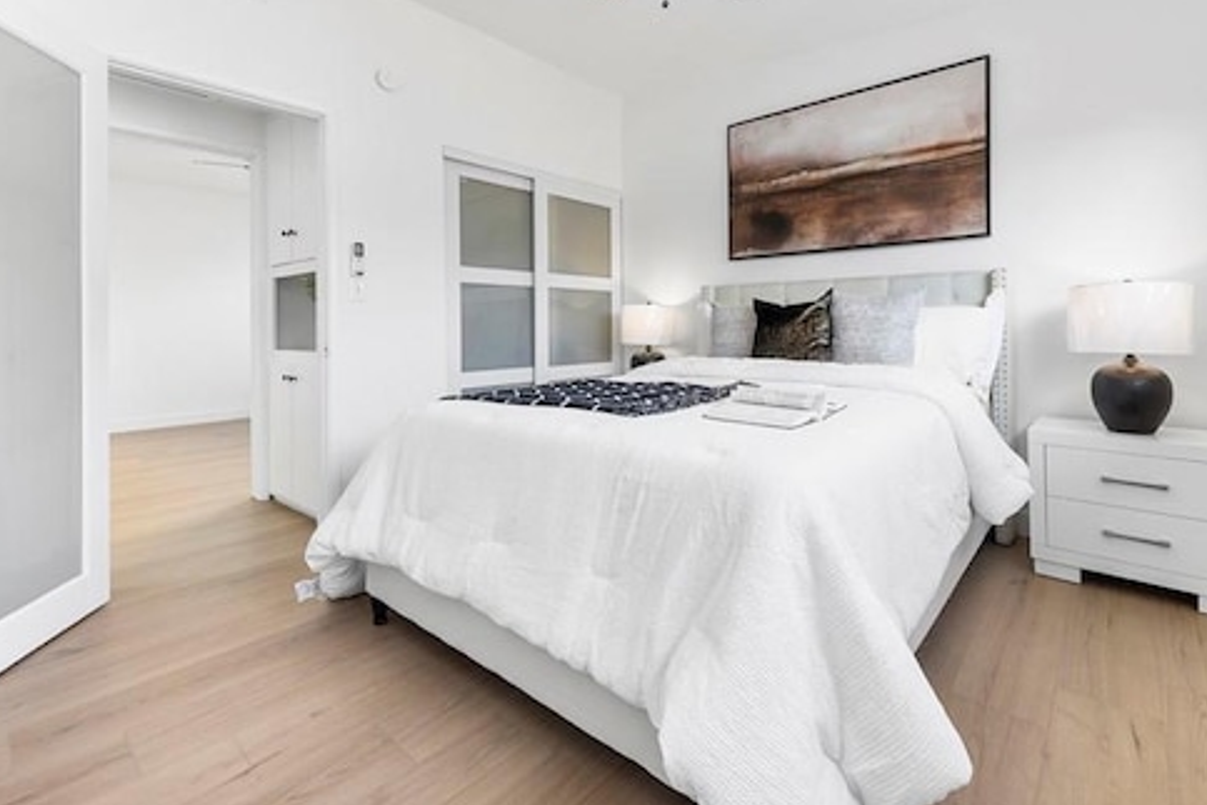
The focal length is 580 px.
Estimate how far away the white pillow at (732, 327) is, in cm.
315.6
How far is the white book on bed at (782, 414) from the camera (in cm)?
160.4
